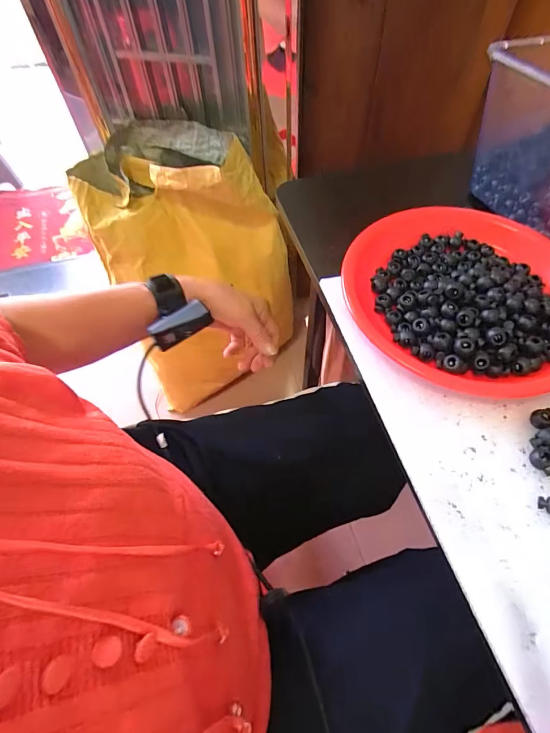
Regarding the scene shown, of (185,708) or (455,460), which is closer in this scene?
(185,708)

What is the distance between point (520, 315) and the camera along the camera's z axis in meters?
0.33

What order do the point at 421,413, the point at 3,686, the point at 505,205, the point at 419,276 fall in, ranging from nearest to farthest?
the point at 3,686 → the point at 421,413 → the point at 419,276 → the point at 505,205

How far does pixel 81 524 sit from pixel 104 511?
0.01m

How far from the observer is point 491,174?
435mm

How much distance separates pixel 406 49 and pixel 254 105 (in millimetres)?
420

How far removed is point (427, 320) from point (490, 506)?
6.00 inches

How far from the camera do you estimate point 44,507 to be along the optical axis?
20.7 centimetres

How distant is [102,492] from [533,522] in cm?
28.3

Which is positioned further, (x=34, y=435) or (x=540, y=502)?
(x=540, y=502)

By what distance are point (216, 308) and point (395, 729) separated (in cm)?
43.1

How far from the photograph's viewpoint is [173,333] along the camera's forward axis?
43.9 cm

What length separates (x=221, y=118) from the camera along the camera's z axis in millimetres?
805

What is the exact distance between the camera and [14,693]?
0.534 ft

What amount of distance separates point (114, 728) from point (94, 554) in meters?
0.07

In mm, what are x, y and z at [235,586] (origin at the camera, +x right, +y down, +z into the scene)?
(-30, 173, 314)

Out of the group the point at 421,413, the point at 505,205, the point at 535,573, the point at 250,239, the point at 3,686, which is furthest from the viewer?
the point at 250,239

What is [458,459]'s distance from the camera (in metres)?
0.29

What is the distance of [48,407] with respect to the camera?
0.25 meters

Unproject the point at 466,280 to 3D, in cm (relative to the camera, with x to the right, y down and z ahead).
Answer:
(18.3, -8.3, 35.1)

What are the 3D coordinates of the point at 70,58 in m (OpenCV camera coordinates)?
(-0.425, -0.647, 0.799)

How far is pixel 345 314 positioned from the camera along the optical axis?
0.37 meters

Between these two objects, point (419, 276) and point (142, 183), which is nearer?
point (419, 276)
